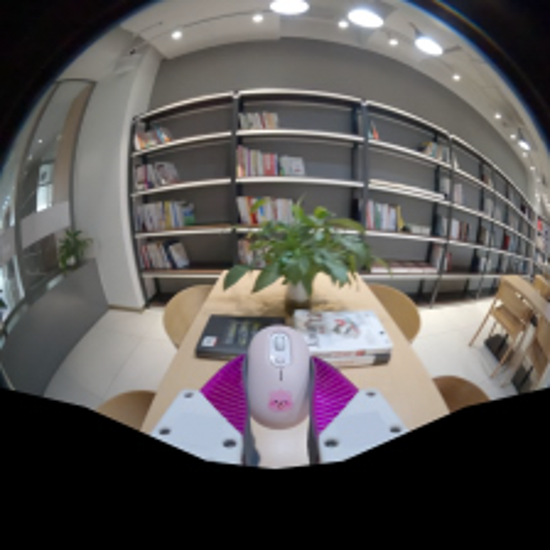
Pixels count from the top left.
<question>Tell me the depth offset from point (133, 168) to point (426, 281). In feet, please.</question>
<answer>2.1 ft</answer>
<question>Guess how far point (325, 168) is from the lens. In feet, please.</question>
<answer>6.0 ft</answer>
<question>Estimate the camera's range to point (101, 244). In feet, please.</question>
<answer>5.7 ft</answer>
